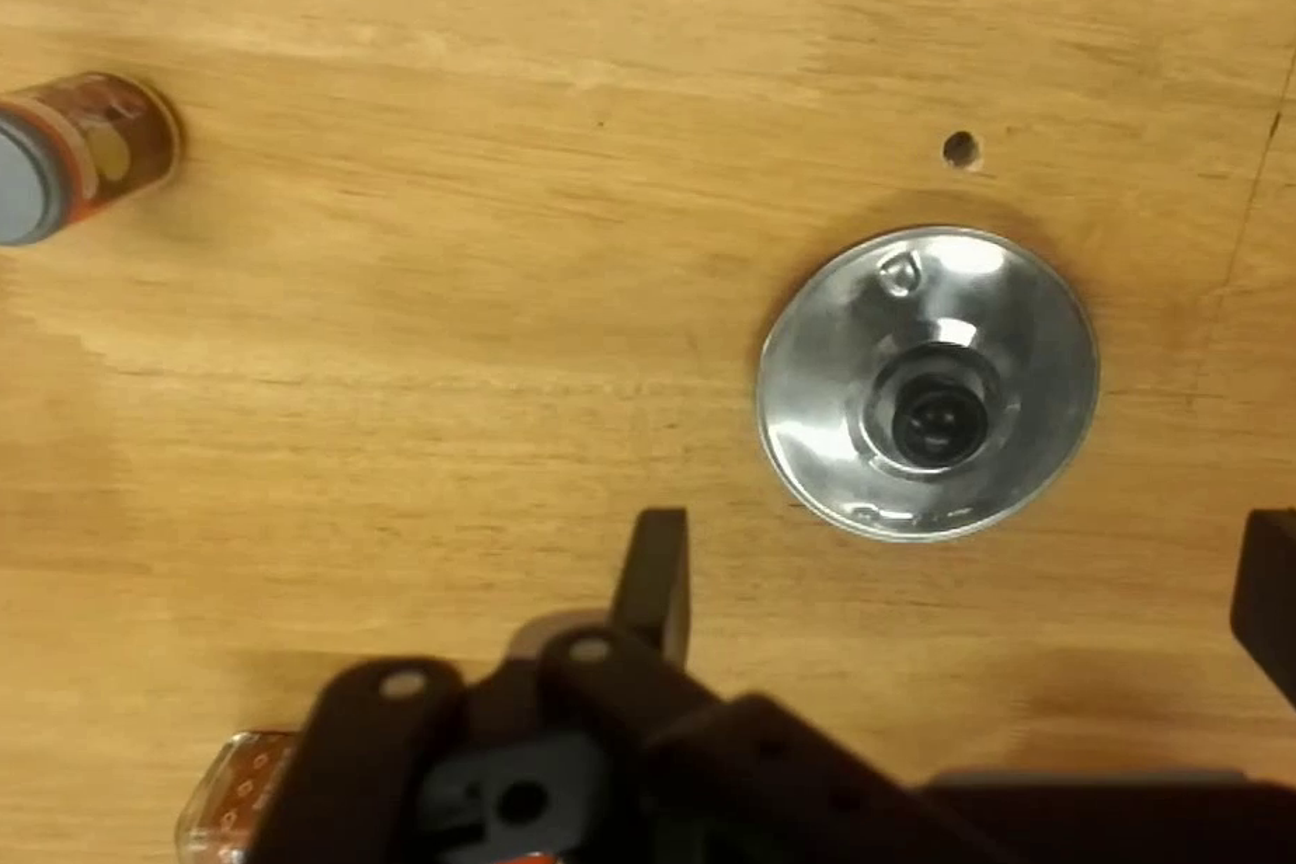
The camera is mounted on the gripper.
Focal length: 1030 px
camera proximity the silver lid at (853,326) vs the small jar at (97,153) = small jar
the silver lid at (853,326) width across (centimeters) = 9
